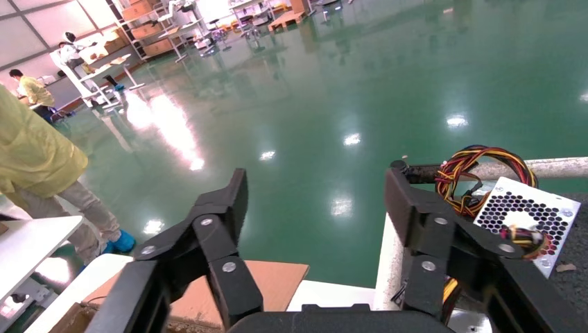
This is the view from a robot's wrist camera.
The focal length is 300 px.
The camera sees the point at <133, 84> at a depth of 6.2 meters.
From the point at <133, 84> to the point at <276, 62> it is 3.7 meters.
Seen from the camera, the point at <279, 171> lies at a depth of 2.2 meters.
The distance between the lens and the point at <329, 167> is 2.0 meters.
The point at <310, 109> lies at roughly 2.8 meters from the camera.
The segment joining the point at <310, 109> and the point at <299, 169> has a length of 0.9 meters.
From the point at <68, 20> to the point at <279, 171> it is 6.3 meters.
